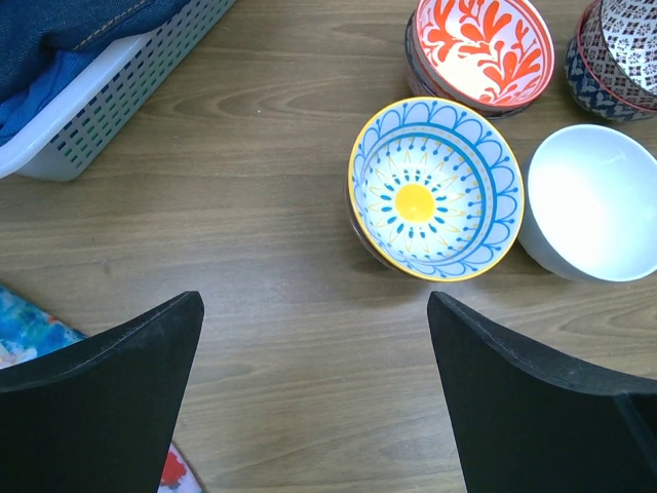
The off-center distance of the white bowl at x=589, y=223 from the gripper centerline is eight inches to the right.
